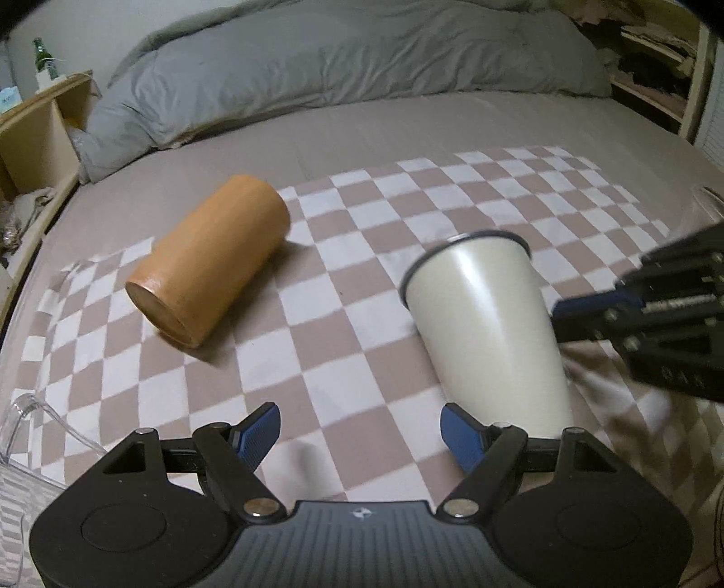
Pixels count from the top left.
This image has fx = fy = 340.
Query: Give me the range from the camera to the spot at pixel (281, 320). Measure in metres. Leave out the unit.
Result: 0.23
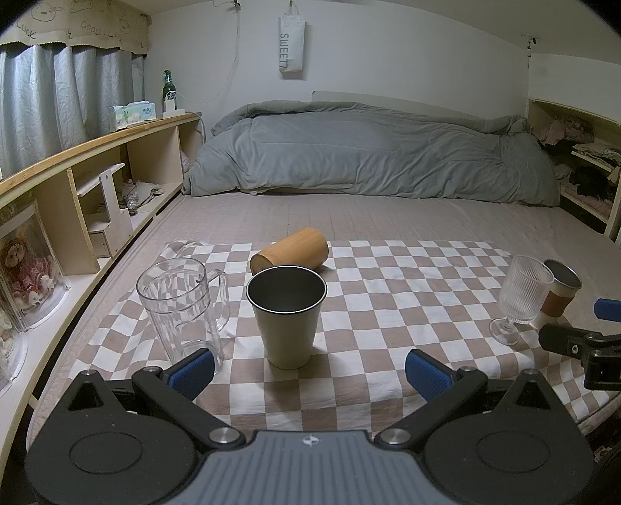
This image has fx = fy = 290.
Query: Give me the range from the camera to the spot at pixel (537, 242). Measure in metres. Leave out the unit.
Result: 0.83
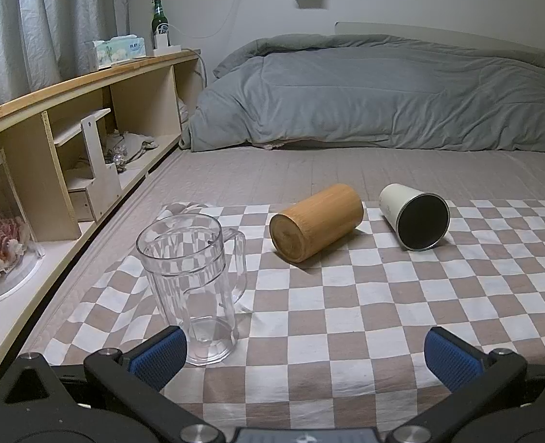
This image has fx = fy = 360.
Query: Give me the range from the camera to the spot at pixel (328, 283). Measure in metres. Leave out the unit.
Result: 0.43
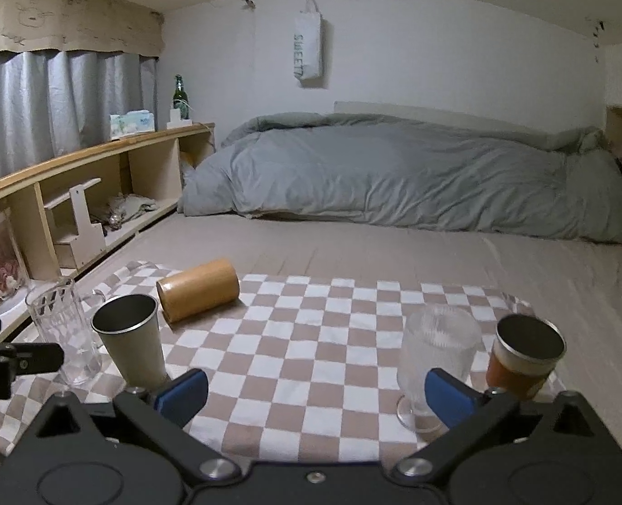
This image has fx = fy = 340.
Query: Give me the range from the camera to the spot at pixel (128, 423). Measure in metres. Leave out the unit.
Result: 0.07
